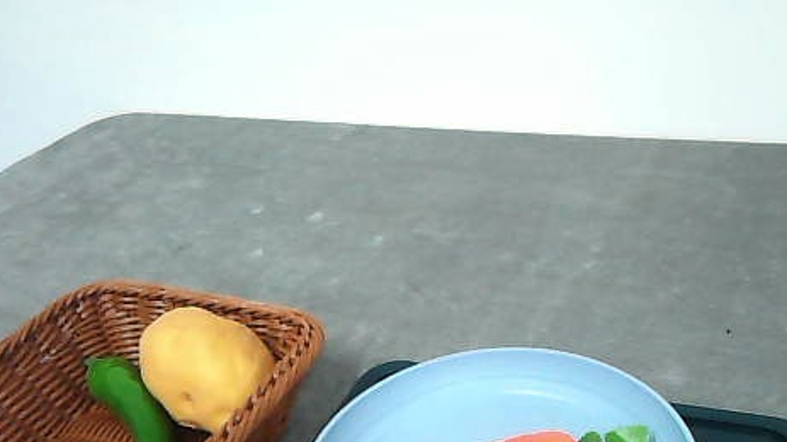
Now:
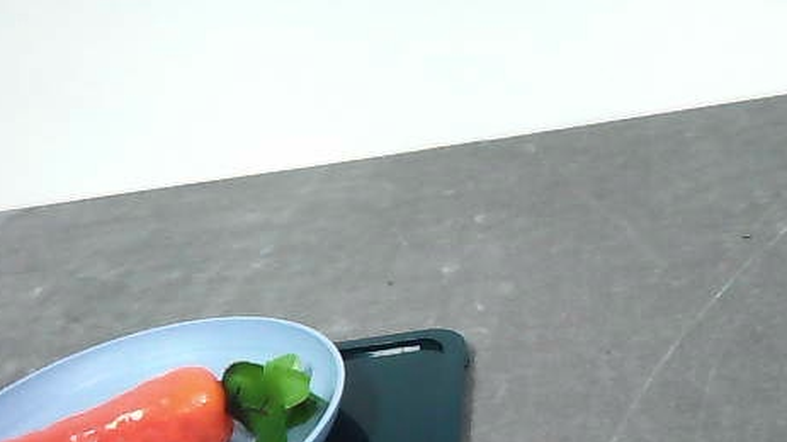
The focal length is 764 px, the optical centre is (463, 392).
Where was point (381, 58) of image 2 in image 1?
[755, 41]
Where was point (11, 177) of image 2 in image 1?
[352, 94]
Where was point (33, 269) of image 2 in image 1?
[372, 210]
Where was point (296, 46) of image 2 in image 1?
[666, 15]
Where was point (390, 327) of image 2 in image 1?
[727, 393]
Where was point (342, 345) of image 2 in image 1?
[682, 412]
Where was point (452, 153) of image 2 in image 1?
out of view
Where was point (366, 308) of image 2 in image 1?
[702, 359]
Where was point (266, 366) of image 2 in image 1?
out of view
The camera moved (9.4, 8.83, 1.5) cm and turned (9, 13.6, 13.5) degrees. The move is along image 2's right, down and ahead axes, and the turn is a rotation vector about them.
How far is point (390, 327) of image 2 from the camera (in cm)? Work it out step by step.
Match in image 1: (727, 393)
Lens distortion: small
With the camera's turn undone = (727, 393) rotated by (-9, -13.6, -13.5) degrees = (546, 472)
Shift in x = 546 - 390 = 156 px
Pixels from centre = 546 - 463 = 83 px
Depth = (focal length · move right - pixels from centre · move ahead) / shift = (764 · 9.4 - 83 · 1.5) / 156 = (7181.6 - 124.5) / 156 = 7057.1 / 156 = 45.2 cm
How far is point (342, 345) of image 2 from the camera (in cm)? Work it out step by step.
Match in image 1: (682, 412)
Lens distortion: small
With the camera's turn undone = (682, 412) rotated by (-9, -13.6, -13.5) degrees = (510, 500)
Shift in x = 510 - 342 = 168 px
Pixels from centre = 510 - 463 = 47 px
Depth = (focal length · move right - pixels from centre · move ahead) / shift = (764 · 9.4 - 47 · 1.5) / 168 = (7181.6 - 70.5) / 168 = 7111.1 / 168 = 42.3 cm
